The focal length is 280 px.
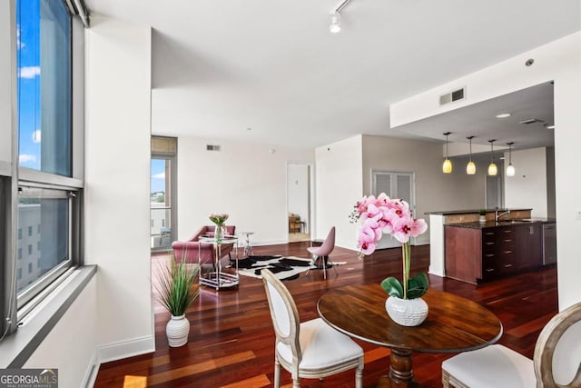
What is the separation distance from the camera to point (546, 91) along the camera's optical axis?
9.80ft

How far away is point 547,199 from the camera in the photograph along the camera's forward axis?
6.46 metres

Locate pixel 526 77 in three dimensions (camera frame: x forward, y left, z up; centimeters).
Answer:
(292, -249, 123)

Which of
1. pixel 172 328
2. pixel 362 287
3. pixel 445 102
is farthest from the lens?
pixel 445 102

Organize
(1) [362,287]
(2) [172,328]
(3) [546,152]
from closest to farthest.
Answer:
(1) [362,287] → (2) [172,328] → (3) [546,152]

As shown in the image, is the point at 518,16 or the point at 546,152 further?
the point at 546,152

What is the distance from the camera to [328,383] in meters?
1.97

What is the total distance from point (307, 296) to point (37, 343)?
2950 mm

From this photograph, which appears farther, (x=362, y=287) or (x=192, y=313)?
(x=192, y=313)

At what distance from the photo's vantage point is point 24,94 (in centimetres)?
144

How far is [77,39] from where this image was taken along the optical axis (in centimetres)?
219

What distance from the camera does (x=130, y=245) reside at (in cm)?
228

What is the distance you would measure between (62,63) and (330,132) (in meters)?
5.16

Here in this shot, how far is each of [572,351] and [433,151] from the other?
741 cm

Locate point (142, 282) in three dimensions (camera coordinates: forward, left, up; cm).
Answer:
(231, 124, -74)

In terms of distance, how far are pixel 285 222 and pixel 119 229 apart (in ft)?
19.4

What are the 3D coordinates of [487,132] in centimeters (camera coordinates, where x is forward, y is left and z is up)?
(494, -352, 111)

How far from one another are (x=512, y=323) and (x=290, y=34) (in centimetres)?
369

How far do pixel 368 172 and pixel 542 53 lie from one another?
13.5 ft

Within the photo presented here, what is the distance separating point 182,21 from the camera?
2.40 metres

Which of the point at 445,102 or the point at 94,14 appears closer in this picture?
the point at 94,14

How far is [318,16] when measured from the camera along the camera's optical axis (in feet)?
7.66

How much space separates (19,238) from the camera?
135cm
